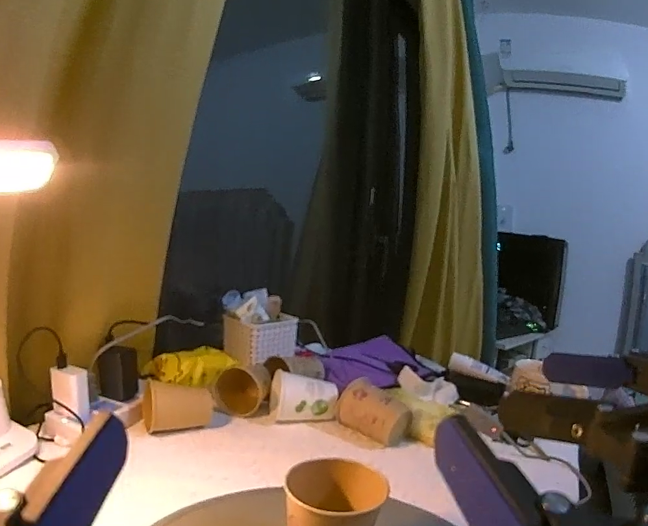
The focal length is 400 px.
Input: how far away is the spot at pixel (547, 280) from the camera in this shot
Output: It's roughly 173.6 cm from the lens.
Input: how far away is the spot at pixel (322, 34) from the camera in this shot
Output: It's roughly 136.1 cm from the lens.
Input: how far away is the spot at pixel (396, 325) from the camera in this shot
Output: It's roughly 127.3 cm from the lens.
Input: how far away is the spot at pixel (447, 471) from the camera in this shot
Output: It's roughly 9.7 cm from the lens.
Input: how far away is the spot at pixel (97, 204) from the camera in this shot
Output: It's roughly 41.8 cm from the lens.
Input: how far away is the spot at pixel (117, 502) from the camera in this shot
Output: It's roughly 27.3 cm from the lens.
